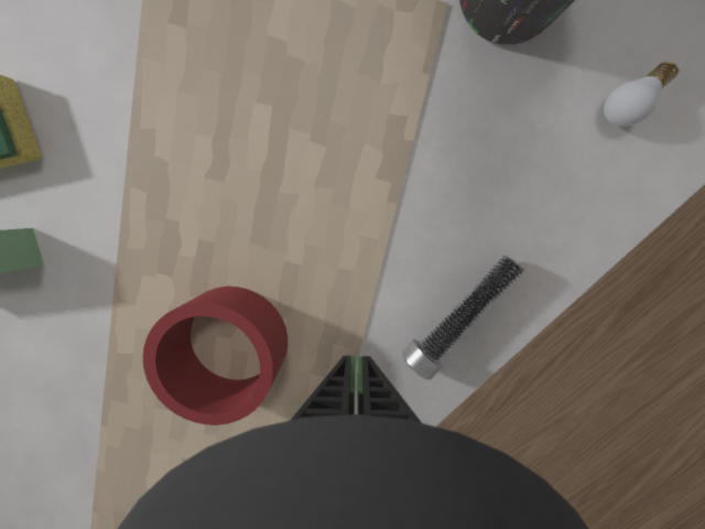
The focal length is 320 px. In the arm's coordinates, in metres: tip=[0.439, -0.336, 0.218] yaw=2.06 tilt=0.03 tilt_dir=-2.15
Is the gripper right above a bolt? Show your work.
Bolt: pixel (457, 323)
Where the gripper would land: (359, 288)
Error right in the image ≈ 0.077 m
Error up in the image ≈ -0.022 m
Image right, in the arm's axes = (cos(yaw), sin(yaw)) = (cos(2.06), sin(2.06)) = (-0.470, 0.883)
Image up, in the arm's axes = (-sin(yaw), cos(yaw)) = (-0.883, -0.470)
Move = error right * image right + error up * image up = 0.077 * (-0.470, 0.883) + (-0.022) * (-0.883, -0.470) = (-0.017, 0.078) m
Target = tip + move = (0.439, -0.336) + (-0.017, 0.078) = (0.422, -0.258) m
Length of the move = sqrt((-0.017)^2 + 0.078^2) = 0.080 m
Lined up (within 0.02 m)? 0.080 >= 0.02, so no
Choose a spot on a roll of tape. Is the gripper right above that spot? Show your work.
Roll of tape: pixel (193, 378)
Where the gripper would land: (359, 288)
Error right in the image ≈ -0.135 m
Error up in the image ≈ -0.074 m
Image right, in the arm's axes = (cos(yaw), sin(yaw)) = (cos(2.06), sin(2.06)) = (-0.470, 0.883)
Image up, in the arm's axes = (-sin(yaw), cos(yaw)) = (-0.883, -0.470)
Move = error right * image right + error up * image up = -0.135 * (-0.470, 0.883) + (-0.074) * (-0.883, -0.470) = (0.129, -0.084) m
Target = tip + move = (0.439, -0.336) + (0.129, -0.084) = (0.568, -0.420) m
Length of the move = sqrt(0.129^2 + (-0.084)^2) = 0.154 m
Lined up (within 0.02 m)? 0.154 >= 0.02, so no
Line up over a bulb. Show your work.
Bulb: pixel (638, 96)
Where the gripper would land: (359, 288)
Error right in the image ≈ 0.181 m
Error up in the image ≈ 0.140 m
Image right, in the arm's axes = (cos(yaw), sin(yaw)) = (cos(2.06), sin(2.06)) = (-0.470, 0.883)
Image up, in the arm's axes = (-sin(yaw), cos(yaw)) = (-0.883, -0.470)
Move = error right * image right + error up * image up = 0.181 * (-0.470, 0.883) + 0.140 * (-0.883, -0.470) = (-0.209, 0.094) m
Target = tip + move = (0.439, -0.336) + (-0.209, 0.094) = (0.230, -0.242) m
Length of the move = sqrt((-0.209)^2 + 0.094^2) = 0.229 m
Lined up already (within 0.02 m)? 0.229 >= 0.02, so no
